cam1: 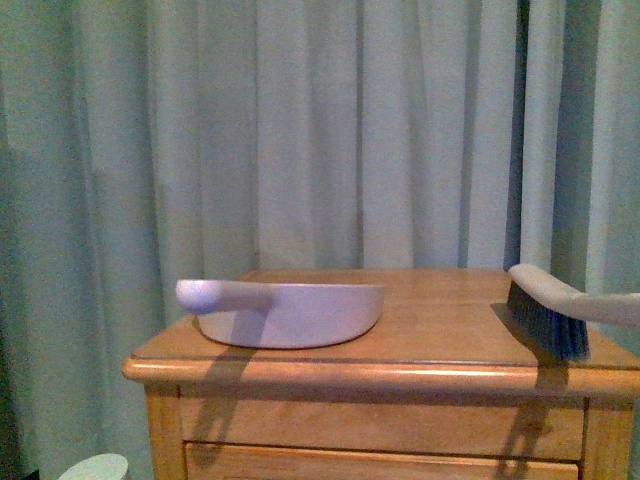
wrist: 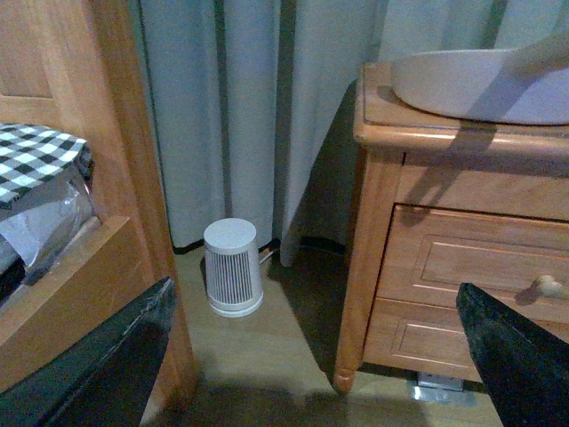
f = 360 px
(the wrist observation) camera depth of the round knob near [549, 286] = 0.41 m
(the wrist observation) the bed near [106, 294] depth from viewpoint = 0.34 m
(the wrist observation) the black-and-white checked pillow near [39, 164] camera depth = 0.29 m
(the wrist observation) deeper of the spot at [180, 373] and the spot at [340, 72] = The spot at [340, 72]
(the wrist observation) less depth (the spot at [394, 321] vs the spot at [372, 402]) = The spot at [394, 321]
